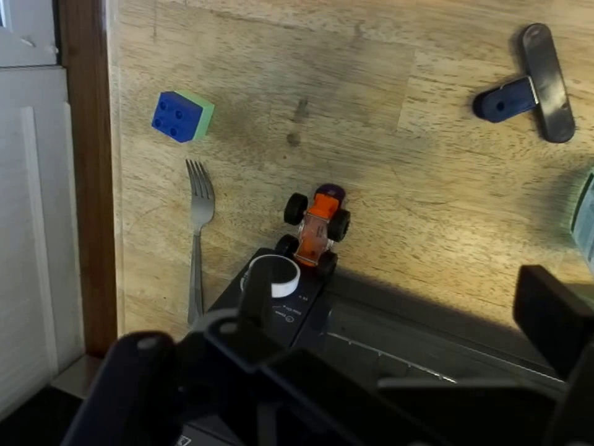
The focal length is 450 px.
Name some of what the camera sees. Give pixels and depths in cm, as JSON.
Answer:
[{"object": "toy car", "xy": [316, 230], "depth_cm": 40.2}, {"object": "fork", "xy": [198, 235], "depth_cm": 47.3}]

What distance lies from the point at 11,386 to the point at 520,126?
202.1 cm

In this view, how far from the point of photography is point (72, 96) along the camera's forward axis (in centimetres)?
163.7

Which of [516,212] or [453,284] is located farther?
[453,284]

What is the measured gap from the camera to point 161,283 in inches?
20.61

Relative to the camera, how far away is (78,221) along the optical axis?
1.844 metres

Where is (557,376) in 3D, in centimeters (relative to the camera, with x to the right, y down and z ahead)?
(20.0, 11.9, 34.3)

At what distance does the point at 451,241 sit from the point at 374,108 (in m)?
0.131

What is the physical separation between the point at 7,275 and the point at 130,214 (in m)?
1.402

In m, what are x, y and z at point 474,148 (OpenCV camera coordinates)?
(0.140, -0.058, 0.354)

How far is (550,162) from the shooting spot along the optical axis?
33.9 centimetres

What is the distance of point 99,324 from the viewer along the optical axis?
2.015m

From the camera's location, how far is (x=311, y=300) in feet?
1.235

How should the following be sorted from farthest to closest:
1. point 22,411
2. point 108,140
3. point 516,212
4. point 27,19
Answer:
point 22,411 > point 108,140 > point 27,19 > point 516,212

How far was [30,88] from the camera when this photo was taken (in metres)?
1.500

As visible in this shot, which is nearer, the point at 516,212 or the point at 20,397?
the point at 516,212

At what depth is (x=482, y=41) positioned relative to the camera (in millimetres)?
326

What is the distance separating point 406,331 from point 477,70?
0.208m
